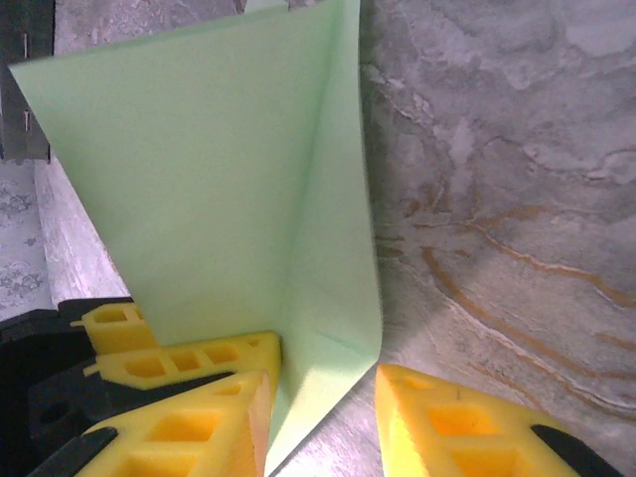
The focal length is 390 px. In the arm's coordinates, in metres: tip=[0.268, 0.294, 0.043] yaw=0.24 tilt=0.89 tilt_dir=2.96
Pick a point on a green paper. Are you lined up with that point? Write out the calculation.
Green paper: pixel (202, 183)
Where the gripper would land if it went straight down: (386, 357)
Error right in the picture ~ -0.033 m
Error up in the picture ~ 0.049 m
Picture right, in the arm's axes = (cos(yaw), sin(yaw)) = (cos(0.24), sin(0.24)) = (0.971, 0.238)
Picture up, in the arm's axes = (-sin(yaw), cos(yaw)) = (-0.238, 0.971)
Move = error right * picture right + error up * picture up = -0.033 * (0.971, 0.238) + 0.049 * (-0.238, 0.971) = (-0.044, 0.040) m
New position = tip + move = (0.268, 0.294) + (-0.044, 0.040) = (0.224, 0.334) m
Distance to move = sqrt((-0.044)**2 + 0.040**2) = 0.059 m
Lined up (within 0.02 m)? 0.059 >= 0.02, so no
